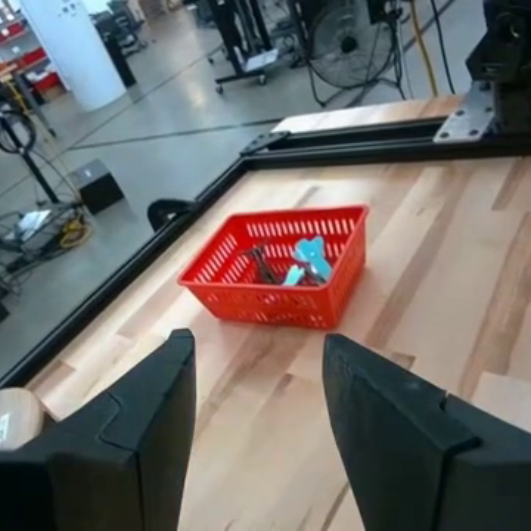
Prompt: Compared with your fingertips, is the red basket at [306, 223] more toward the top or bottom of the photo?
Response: The red basket at [306, 223] is nearer the top of the photo than the fingertips.

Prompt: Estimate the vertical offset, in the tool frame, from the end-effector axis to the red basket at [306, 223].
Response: Shift 5.8 cm down.

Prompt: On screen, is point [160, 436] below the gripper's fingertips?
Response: Yes.

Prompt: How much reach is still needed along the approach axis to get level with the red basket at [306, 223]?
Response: Approx. 34.6 cm.

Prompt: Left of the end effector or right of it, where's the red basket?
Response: Right, that's it.

